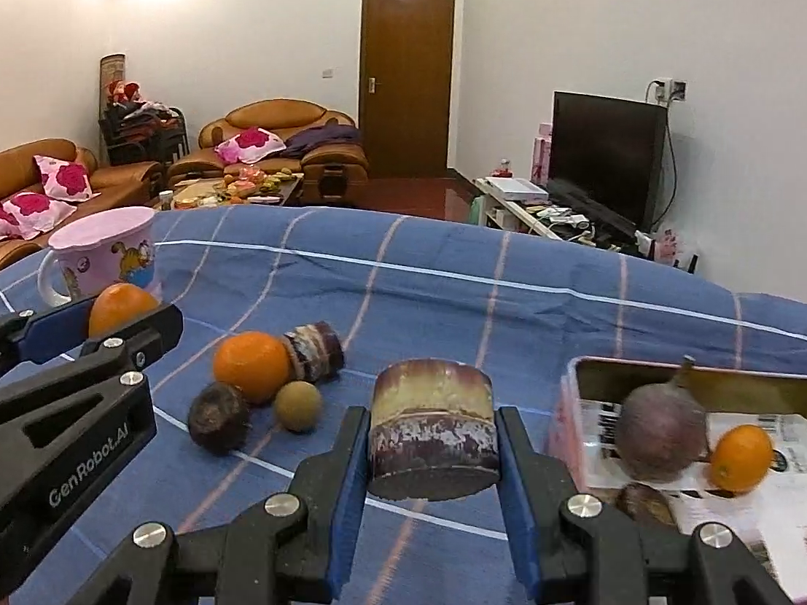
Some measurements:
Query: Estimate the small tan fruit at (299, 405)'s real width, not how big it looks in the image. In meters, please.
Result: 0.027 m or so.
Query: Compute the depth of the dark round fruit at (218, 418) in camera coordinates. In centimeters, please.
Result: Around 20.5 cm.
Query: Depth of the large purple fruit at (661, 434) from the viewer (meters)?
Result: 0.183 m.
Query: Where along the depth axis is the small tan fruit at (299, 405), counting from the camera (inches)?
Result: 8.9 in or so.
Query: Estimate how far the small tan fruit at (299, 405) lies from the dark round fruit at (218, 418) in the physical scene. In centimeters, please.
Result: 4.4 cm or so.
